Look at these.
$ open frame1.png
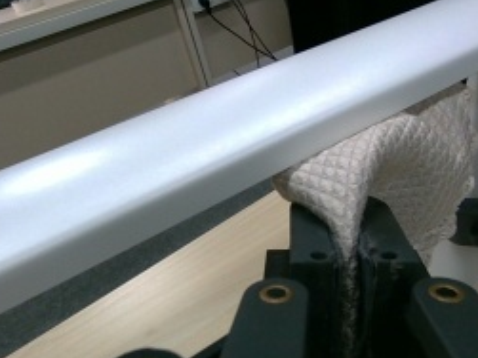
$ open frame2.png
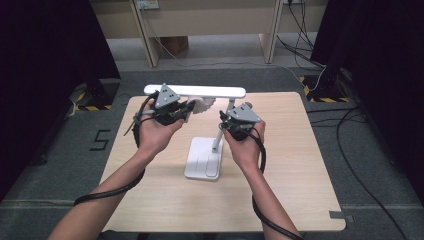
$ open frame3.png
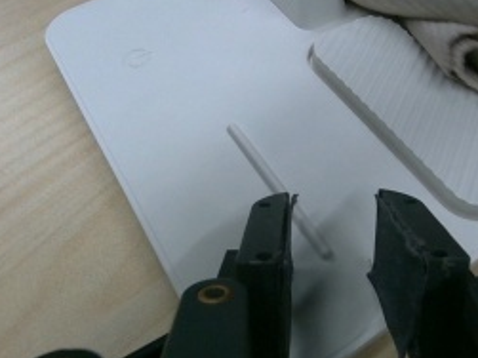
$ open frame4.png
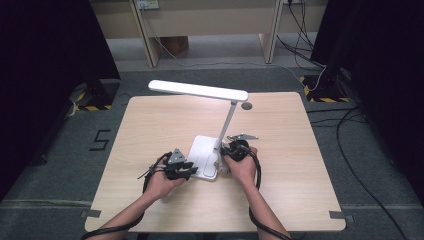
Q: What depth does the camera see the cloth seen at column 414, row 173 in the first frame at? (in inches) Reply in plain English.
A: 3.9 inches from the camera.
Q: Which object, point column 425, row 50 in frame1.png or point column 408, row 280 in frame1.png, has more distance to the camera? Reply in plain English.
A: The more distant is point column 425, row 50 in frame1.png.
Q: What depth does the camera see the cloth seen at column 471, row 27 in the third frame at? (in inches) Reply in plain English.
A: I'd estimate 5.1 inches.
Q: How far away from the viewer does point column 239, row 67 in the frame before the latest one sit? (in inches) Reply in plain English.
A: 6.0 inches.
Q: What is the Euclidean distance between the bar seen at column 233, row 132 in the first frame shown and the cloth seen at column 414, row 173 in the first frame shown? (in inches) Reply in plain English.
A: Roughly 1.8 inches.
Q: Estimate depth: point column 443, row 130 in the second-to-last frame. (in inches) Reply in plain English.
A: 4.8 inches.
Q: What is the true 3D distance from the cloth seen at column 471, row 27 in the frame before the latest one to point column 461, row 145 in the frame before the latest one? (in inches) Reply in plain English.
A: They're about 1.7 inches apart.
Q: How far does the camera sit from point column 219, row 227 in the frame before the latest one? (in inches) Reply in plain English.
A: 4.8 inches, roughly.
